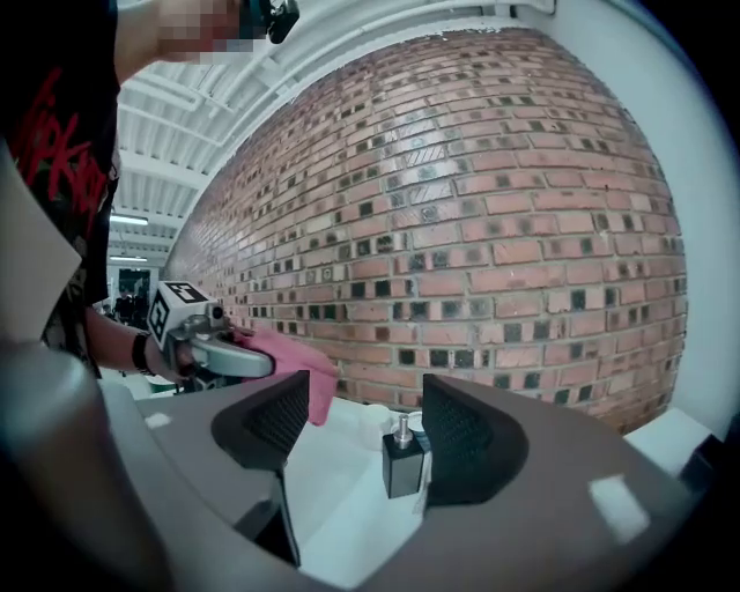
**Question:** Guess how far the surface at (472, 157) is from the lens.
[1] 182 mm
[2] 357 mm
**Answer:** 2

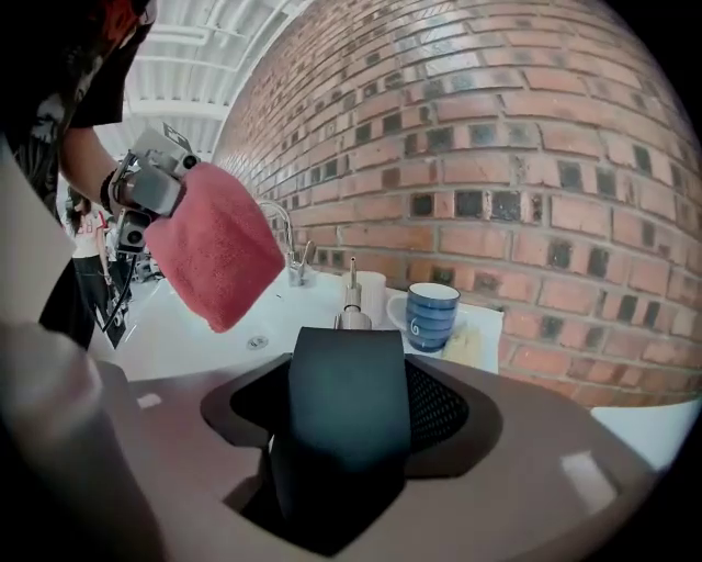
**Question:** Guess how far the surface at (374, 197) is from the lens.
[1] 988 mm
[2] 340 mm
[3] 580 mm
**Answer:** 2

